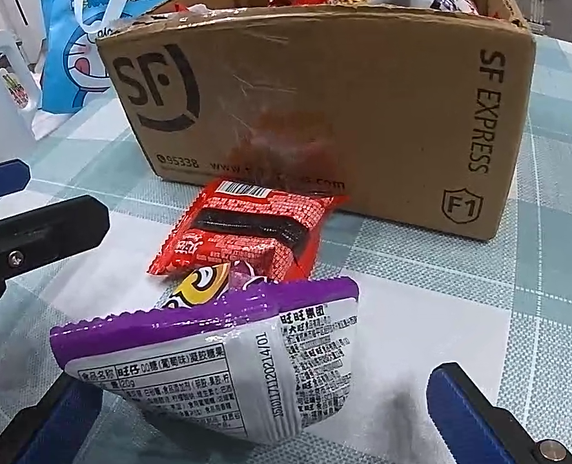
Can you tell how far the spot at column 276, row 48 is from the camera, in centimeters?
The depth is 14.1 cm.
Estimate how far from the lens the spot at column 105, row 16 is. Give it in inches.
Roughly 17.9 in.
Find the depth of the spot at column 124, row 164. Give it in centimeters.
Estimated at 27.2 cm.
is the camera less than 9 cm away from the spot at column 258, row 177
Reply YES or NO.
NO
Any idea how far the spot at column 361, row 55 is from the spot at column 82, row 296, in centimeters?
Around 17.4 cm, point to point.
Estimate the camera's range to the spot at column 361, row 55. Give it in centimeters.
The depth is 13.0 cm.
